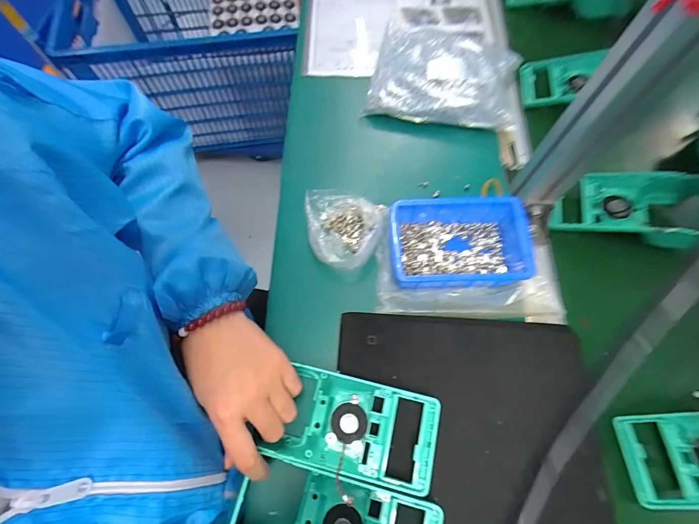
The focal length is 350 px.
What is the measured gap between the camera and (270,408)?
0.998 feet

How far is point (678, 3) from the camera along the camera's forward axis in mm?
220

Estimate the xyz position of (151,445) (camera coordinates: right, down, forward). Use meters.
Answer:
(-0.134, 0.124, 0.236)

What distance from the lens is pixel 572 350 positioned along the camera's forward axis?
353mm

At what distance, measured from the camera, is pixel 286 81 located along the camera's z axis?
999 millimetres

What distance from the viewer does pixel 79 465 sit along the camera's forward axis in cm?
21.1

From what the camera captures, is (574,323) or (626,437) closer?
(626,437)

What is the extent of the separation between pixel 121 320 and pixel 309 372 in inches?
7.58

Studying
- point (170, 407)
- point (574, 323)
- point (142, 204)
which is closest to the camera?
point (170, 407)

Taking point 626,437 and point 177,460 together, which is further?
point 626,437

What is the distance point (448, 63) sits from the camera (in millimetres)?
472

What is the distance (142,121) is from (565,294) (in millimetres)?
483

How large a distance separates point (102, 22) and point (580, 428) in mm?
1637

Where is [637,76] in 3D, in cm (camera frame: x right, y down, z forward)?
(21.4, -13.7, 25.8)

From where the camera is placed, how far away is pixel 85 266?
0.724 feet

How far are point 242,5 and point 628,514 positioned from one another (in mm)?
1193

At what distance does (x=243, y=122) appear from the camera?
1099 millimetres

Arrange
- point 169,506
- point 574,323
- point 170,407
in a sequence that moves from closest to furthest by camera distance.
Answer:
1. point 169,506
2. point 170,407
3. point 574,323

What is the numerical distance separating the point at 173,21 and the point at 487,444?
4.854 ft

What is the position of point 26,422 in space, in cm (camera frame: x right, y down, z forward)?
(-17.4, 8.6, 18.7)

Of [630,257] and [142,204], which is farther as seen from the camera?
[630,257]

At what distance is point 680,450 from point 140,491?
1.560 ft

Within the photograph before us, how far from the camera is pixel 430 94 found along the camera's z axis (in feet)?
1.566
